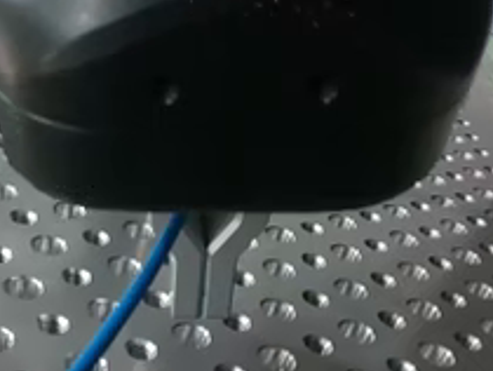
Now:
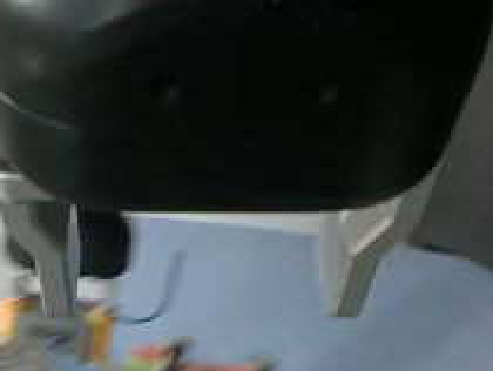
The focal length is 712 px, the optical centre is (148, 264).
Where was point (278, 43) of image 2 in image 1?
on the gripper
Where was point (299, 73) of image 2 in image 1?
on the gripper
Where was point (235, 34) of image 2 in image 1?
on the gripper
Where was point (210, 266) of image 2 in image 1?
out of view
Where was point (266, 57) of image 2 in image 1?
on the gripper
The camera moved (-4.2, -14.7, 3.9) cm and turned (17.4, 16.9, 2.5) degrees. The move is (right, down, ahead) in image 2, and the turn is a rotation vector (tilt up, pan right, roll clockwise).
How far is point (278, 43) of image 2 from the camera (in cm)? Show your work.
Same point in image 1: it moves with the camera, so can't triangulate
Depth ≈ 7.4 cm
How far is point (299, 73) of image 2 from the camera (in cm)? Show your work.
Same point in image 1: it moves with the camera, so can't triangulate
Depth ≈ 7.7 cm
